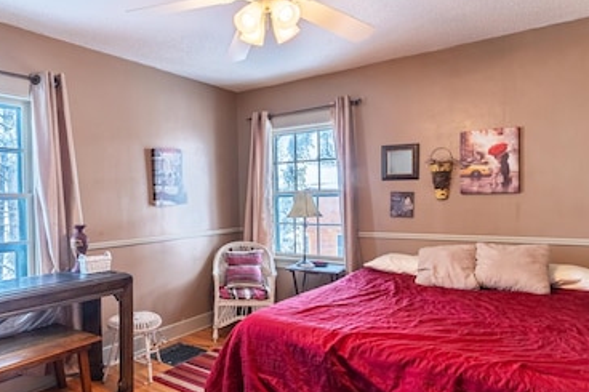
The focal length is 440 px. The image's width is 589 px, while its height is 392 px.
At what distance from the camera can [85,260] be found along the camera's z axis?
2851 millimetres

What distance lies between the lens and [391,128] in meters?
3.90

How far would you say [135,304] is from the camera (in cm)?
360

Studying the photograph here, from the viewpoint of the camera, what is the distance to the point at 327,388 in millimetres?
1821

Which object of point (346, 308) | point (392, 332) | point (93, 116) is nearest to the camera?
point (392, 332)

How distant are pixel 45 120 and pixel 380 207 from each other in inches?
107

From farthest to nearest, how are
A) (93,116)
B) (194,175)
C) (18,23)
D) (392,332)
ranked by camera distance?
1. (194,175)
2. (93,116)
3. (18,23)
4. (392,332)

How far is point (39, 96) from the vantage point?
9.55 feet

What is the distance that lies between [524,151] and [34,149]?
347 centimetres

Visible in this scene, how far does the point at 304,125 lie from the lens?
434 centimetres

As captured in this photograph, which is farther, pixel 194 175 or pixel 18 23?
pixel 194 175

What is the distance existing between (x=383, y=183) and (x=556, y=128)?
128 cm

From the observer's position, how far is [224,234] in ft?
15.1

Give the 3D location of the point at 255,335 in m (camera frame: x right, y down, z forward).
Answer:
(-0.19, 0.67, 2.04)

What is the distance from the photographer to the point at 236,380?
6.81 feet

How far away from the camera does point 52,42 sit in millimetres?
3078

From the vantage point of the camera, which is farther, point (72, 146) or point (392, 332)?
point (72, 146)

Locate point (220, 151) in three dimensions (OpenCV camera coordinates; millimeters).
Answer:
(-789, -451, 4548)

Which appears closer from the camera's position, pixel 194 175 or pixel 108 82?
pixel 108 82

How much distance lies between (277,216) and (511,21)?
252 centimetres

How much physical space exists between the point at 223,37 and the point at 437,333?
7.94ft

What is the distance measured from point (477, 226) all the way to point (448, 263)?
0.66 meters

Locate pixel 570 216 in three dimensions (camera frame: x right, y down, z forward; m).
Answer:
(1.90, 0.16, 3.23)
